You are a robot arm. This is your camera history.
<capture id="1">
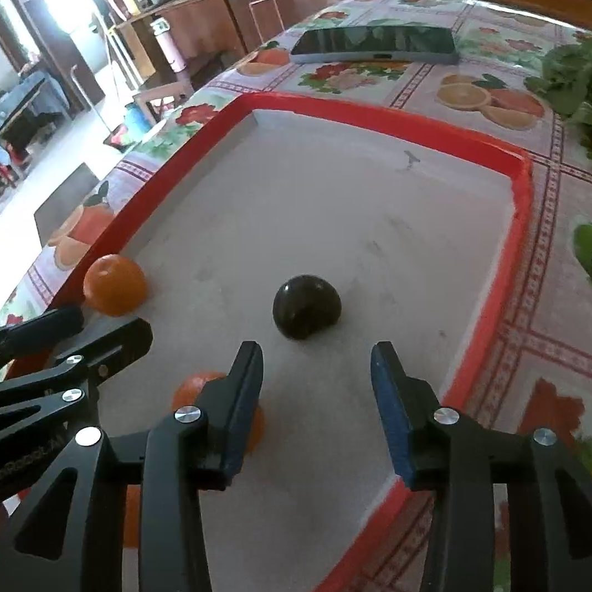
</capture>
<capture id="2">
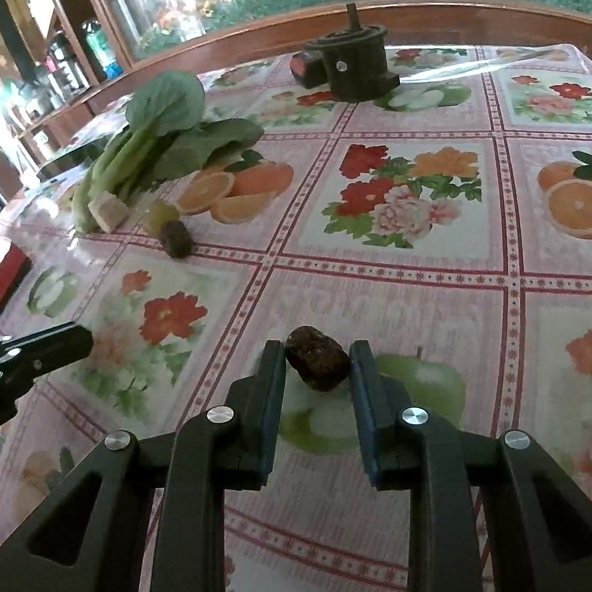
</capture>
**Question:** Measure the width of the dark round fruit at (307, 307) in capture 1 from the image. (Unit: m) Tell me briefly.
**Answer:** Close to 0.029 m.

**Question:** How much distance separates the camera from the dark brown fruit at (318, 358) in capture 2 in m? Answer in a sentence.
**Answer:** Its depth is about 0.118 m.

